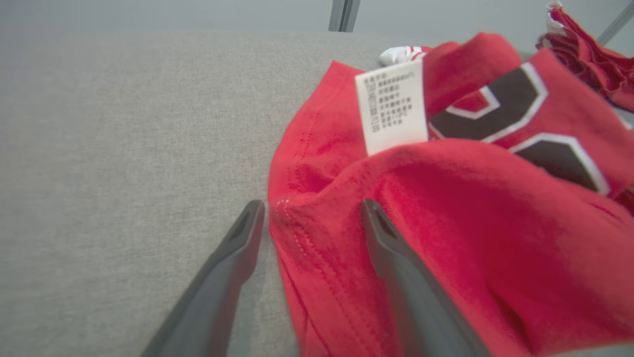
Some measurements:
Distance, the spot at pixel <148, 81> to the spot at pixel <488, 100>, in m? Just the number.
0.217
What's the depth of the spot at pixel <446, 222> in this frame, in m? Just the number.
0.103
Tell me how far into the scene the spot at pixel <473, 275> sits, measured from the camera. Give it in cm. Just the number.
10.1
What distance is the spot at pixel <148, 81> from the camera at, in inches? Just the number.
7.1
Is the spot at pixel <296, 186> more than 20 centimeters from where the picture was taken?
no
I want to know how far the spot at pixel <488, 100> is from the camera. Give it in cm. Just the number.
9.6
